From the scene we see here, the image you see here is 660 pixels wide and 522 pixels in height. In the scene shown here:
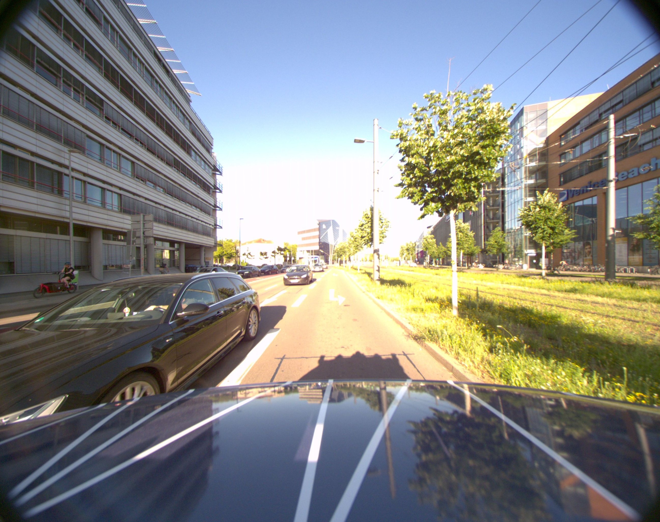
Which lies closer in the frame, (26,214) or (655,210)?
(26,214)

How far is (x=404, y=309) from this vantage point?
720 cm

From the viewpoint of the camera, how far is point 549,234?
16.2 m

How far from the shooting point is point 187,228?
2927 cm

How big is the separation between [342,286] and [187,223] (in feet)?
79.8

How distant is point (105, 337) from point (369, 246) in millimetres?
15392

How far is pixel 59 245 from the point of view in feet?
49.4

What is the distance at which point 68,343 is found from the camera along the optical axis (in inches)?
89.6

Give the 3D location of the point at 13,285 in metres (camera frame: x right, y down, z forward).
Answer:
(-16.88, 1.18, 12.32)

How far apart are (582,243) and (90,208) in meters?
56.5

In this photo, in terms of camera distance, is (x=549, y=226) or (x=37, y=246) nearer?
(x=37, y=246)

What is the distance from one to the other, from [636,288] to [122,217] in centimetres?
3385

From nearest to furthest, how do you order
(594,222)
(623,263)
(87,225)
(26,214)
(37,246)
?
(26,214), (37,246), (87,225), (623,263), (594,222)

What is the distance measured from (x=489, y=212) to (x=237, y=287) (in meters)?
68.6

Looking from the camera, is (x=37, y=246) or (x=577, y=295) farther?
(x=37, y=246)

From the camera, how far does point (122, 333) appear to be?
2.53 meters

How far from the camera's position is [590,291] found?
12.3 m

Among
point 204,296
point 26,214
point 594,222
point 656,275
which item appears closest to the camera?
point 204,296

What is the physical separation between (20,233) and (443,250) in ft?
242

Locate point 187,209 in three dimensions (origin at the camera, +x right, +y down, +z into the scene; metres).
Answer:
(-18.07, -6.72, 29.11)

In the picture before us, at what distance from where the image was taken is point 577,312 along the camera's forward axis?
26.3ft

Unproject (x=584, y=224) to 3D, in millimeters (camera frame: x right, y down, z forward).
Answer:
(36725, -5658, 33574)

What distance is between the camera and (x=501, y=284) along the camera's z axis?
1656 centimetres
